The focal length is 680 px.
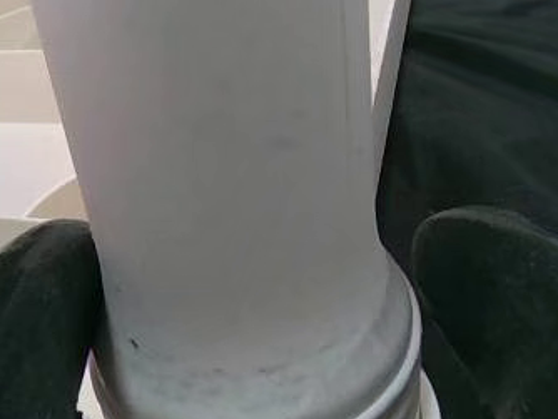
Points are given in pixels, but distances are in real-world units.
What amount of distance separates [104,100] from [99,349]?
3.7cm

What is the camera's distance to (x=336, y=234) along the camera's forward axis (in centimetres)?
7.7

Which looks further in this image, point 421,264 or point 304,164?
point 421,264

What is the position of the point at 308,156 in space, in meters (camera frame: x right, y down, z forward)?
(0.003, -0.006, 0.070)

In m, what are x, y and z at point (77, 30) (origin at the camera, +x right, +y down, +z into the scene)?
(-0.020, -0.018, 0.065)

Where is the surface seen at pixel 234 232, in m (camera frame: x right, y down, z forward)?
(-0.005, 0.002, 0.071)

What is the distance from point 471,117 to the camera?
0.249 m

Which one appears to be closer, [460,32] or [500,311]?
[500,311]

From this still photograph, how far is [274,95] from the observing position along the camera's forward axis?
66 millimetres

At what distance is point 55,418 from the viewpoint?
0.070 m

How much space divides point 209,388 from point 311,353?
13mm

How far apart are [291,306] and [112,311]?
2.3cm

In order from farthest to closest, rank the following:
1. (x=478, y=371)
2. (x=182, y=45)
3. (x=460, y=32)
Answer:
(x=460, y=32), (x=478, y=371), (x=182, y=45)

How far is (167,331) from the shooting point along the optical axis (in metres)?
0.080

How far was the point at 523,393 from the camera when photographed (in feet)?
0.249

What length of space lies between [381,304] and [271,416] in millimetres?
19

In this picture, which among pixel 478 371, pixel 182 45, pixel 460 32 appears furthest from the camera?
pixel 460 32

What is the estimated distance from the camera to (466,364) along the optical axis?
90mm

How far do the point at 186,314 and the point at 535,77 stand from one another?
22.9cm

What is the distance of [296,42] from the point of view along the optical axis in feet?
0.212

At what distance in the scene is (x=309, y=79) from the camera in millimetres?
67

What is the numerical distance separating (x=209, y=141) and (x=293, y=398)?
3.2 cm
